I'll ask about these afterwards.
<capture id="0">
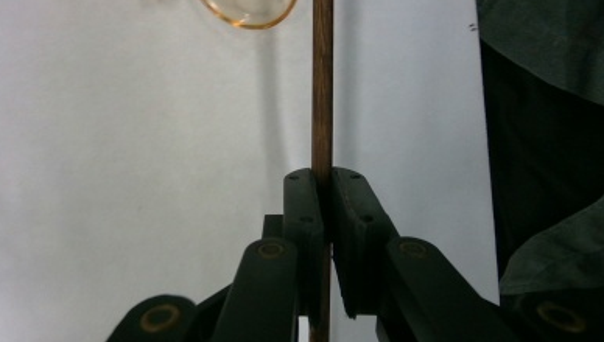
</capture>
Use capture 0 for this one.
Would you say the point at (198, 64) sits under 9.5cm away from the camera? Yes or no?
No
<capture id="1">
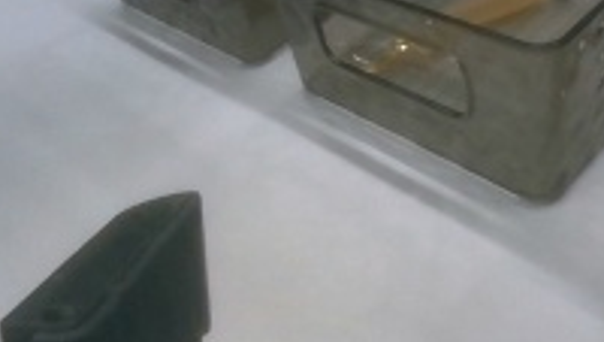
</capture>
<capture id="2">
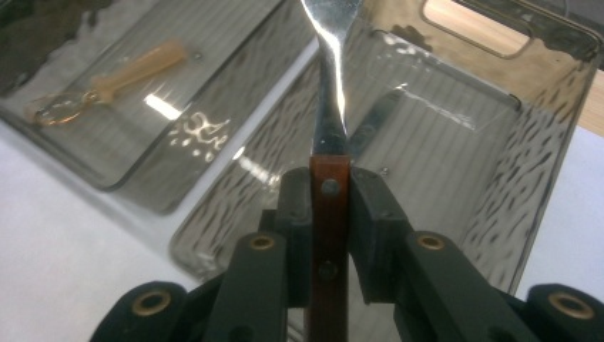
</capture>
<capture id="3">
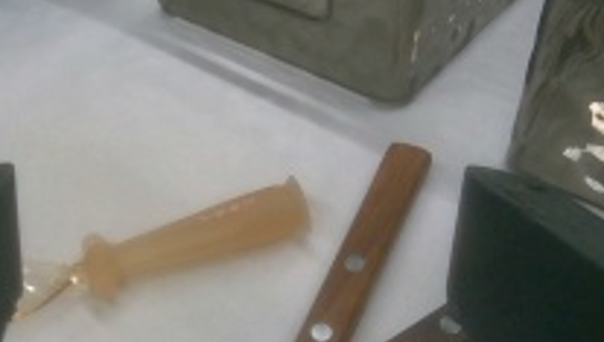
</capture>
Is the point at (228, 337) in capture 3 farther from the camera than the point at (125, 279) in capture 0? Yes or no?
Yes
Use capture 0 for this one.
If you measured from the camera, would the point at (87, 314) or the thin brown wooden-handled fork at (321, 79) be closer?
thin brown wooden-handled fork at (321, 79)
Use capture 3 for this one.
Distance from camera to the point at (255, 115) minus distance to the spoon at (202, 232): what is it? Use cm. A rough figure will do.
6
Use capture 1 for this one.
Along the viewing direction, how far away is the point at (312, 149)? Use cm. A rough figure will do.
31
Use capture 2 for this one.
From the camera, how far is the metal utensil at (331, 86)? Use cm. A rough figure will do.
9
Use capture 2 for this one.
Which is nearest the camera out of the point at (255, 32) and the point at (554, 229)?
point at (255, 32)
